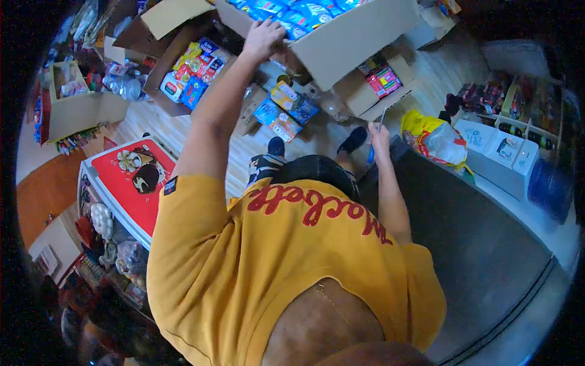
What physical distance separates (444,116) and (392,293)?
155.5 centimetres

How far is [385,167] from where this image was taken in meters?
0.433

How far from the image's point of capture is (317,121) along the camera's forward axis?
3.880 feet

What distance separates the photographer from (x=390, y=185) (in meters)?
0.420

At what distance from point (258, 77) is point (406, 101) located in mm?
1014

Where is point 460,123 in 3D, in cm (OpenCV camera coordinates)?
(121.3, -45.1, 100.4)

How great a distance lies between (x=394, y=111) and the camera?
111.4cm

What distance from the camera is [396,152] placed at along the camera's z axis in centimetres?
104.0

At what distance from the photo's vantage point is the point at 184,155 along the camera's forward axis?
0.208m

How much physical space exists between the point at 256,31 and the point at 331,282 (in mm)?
475

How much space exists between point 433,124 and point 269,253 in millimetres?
1123

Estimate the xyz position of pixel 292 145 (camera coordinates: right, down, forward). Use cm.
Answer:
(-6.7, -24.1, 123.0)

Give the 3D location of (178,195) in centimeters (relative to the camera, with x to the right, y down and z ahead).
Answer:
(-13.1, 1.4, 16.6)

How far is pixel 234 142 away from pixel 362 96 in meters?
0.904

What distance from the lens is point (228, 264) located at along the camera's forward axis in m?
0.148

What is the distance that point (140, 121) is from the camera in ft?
3.555

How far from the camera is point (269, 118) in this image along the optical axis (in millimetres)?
839
